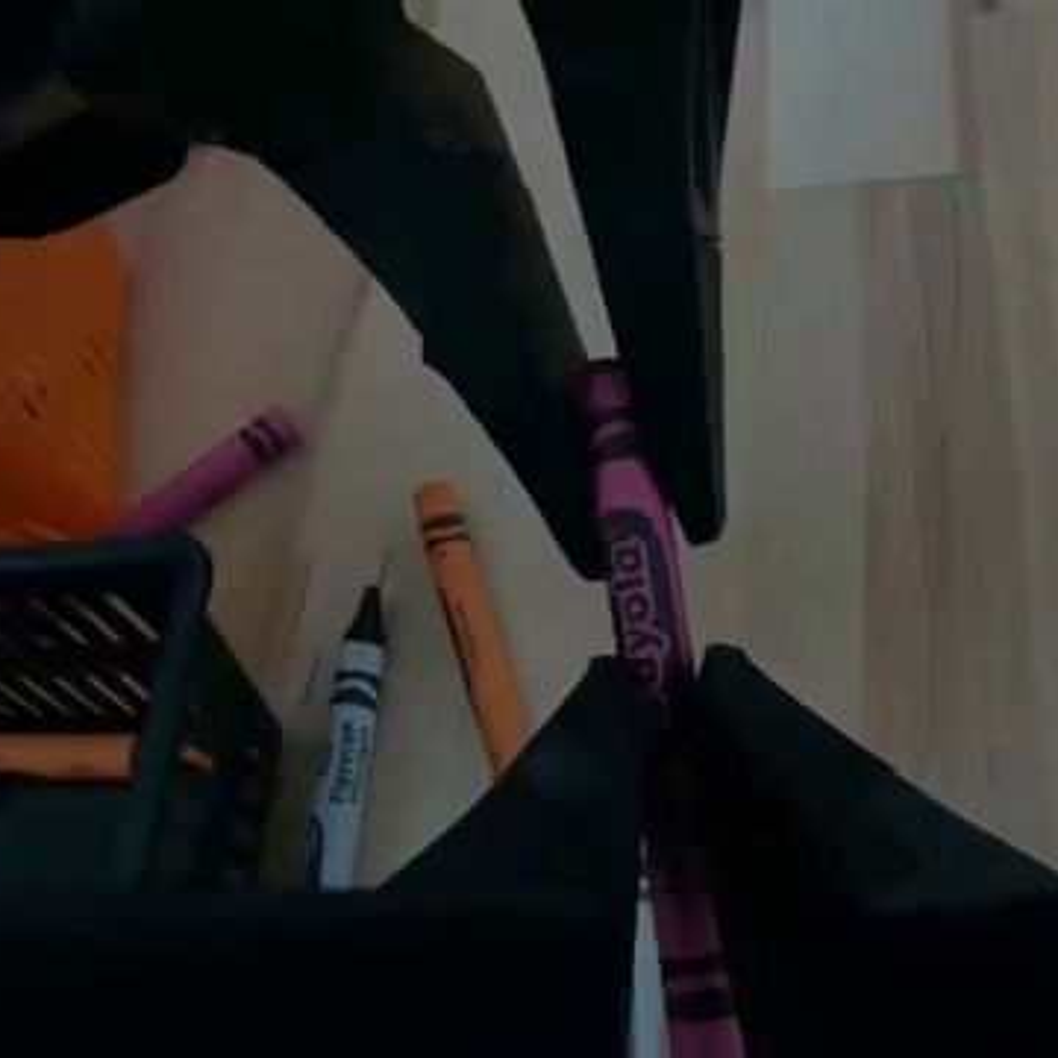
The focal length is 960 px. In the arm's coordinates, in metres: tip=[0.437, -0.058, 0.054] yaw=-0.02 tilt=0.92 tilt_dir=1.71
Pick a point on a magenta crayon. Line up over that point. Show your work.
Magenta crayon: pixel (221, 471)
Where the gripper would land: (709, 814)
Error right in the picture ≈ -0.099 m
Error up in the picture ≈ 0.077 m
Picture right, in the arm's axes = (cos(yaw), sin(yaw)) = (cos(-0.02), sin(-0.02)) = (1.000, -0.020)
Picture up, in the arm's axes = (-sin(yaw), cos(yaw)) = (0.020, 1.000)
Move = error right × picture right + error up × picture up = -0.099 × (1.000, -0.020) + 0.077 × (0.020, 1.000) = (-0.097, 0.079) m
Target = tip + move = (0.437, -0.058) + (-0.097, 0.079) = (0.340, 0.021) m
Distance to move = √((-0.097)² + 0.079²) = 0.125 m
Lined up before the move (within 0.02 m)? 0.125 ≥ 0.02, so no
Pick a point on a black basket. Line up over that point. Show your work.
Black basket: pixel (51, 642)
Where the gripper would land: (709, 814)
Error right in the picture ≈ -0.105 m
Error up in the picture ≈ 0.026 m
Picture right, in the arm's axes = (cos(yaw), sin(yaw)) = (cos(-0.02), sin(-0.02)) = (1.000, -0.020)
Picture up, in the arm's axes = (-sin(yaw), cos(yaw)) = (0.020, 1.000)
Move = error right × picture right + error up × picture up = -0.105 × (1.000, -0.020) + 0.026 × (0.020, 1.000) = (-0.104, 0.028) m
Target = tip + move = (0.437, -0.058) + (-0.104, 0.028) = (0.333, -0.030) m
Distance to move = √((-0.104)² + 0.028²) = 0.108 m
Lined up before the move (within 0.02 m)? 0.108 ≥ 0.02, so no
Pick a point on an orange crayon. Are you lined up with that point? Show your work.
Orange crayon: pixel (468, 612)
Where the gripper would land: (709, 814)
Error right in the picture ≈ -0.040 m
Error up in the picture ≈ 0.036 m
Picture right, in the arm's axes = (cos(yaw), sin(yaw)) = (cos(-0.02), sin(-0.02)) = (1.000, -0.020)
Picture up, in the arm's axes = (-sin(yaw), cos(yaw)) = (0.020, 1.000)
Move = error right × picture right + error up × picture up = -0.040 × (1.000, -0.020) + 0.036 × (0.020, 1.000) = (-0.039, 0.037) m
Target = tip + move = (0.437, -0.058) + (-0.039, 0.037) = (0.398, -0.021) m
Distance to move = √((-0.039)² + 0.037²) = 0.054 m
Lined up (within 0.02 m)? 0.054 ≥ 0.02, so no
